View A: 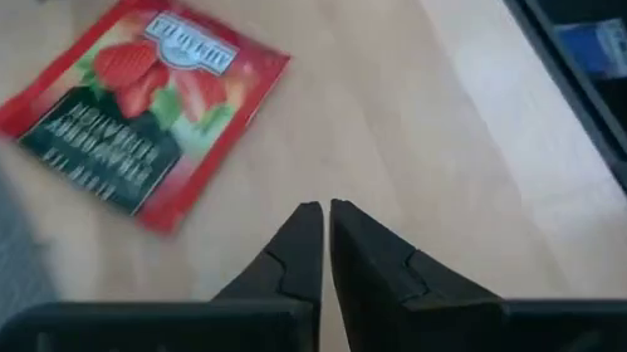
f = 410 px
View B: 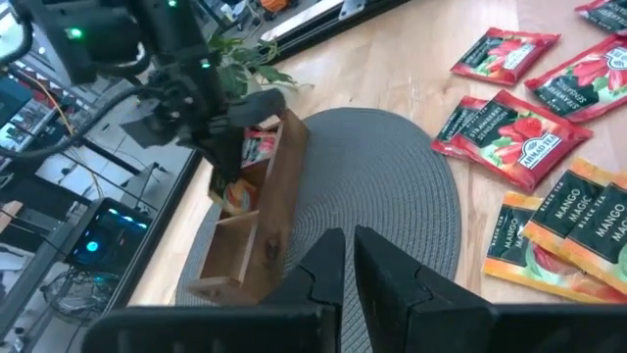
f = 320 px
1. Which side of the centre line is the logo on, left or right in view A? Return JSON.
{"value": "left"}
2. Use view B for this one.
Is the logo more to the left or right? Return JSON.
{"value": "right"}
